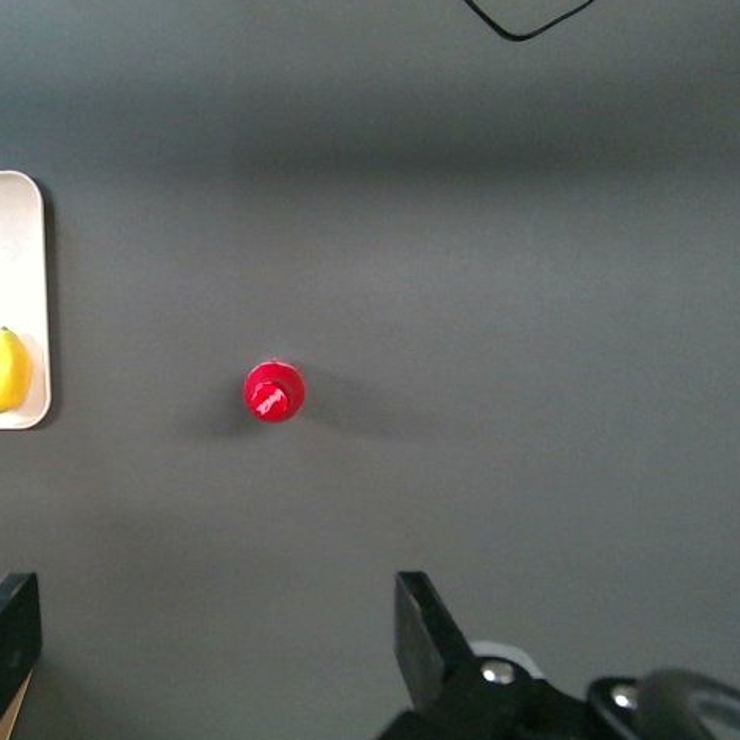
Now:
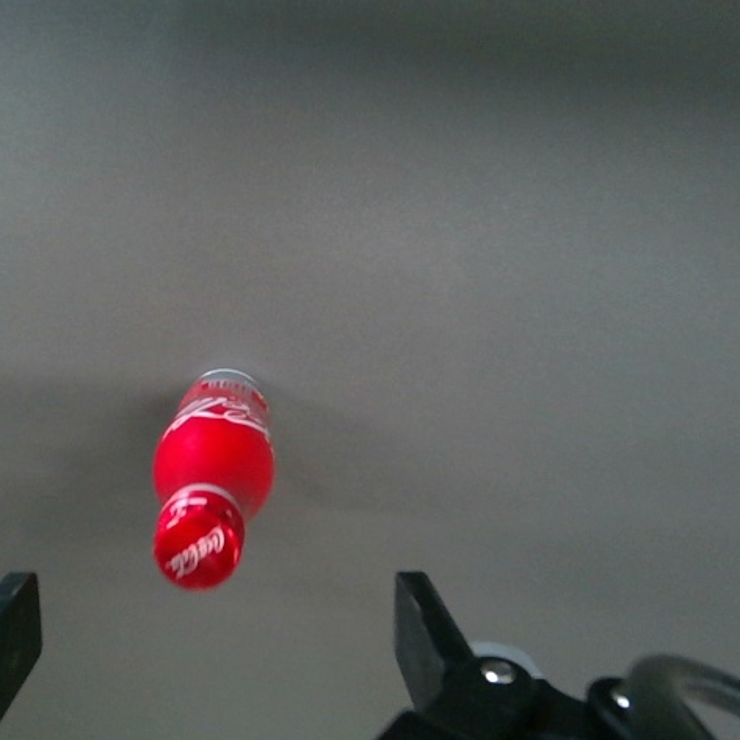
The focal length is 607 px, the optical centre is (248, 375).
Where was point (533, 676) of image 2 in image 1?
on the gripper
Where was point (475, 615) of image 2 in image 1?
[448, 498]
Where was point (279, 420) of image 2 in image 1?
[310, 384]
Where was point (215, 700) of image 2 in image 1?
[288, 568]
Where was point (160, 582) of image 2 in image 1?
[248, 492]
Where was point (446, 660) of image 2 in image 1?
on the gripper
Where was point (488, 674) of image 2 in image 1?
on the gripper
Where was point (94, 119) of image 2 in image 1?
[191, 225]
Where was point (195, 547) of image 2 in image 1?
[265, 401]
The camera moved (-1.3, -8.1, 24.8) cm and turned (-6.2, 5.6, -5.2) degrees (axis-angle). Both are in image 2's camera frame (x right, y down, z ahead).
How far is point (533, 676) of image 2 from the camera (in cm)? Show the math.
Same point in image 1: it moves with the camera, so can't triangulate
Estimated depth ~ 9.2 cm
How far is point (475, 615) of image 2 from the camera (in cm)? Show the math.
Same point in image 1: (448, 498)
Lens distortion: small
With the camera's turn undone = (448, 498) rotated by (6.2, -5.6, 5.2) degrees = (373, 443)
Shift in y = 443 - 615 = -172 px
Pixels from centre = 443 - 375 = 68 px
Depth = (focal length * move down - pixels from centre * move ahead) / shift = (607 * (-8.1) - 68 * 24.8) / (-172) = (-4916.7 - 1686.4) / (-172) = -6603.1 / (-172) = 38.4 cm
